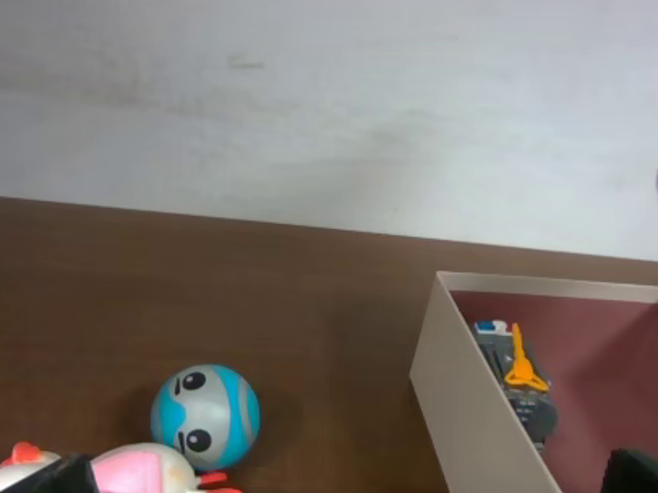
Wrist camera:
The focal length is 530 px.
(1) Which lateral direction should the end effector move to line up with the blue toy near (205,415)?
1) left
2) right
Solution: 1
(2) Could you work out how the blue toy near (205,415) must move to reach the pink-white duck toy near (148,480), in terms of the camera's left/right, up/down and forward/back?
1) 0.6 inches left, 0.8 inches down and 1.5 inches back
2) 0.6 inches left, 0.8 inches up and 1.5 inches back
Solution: 1
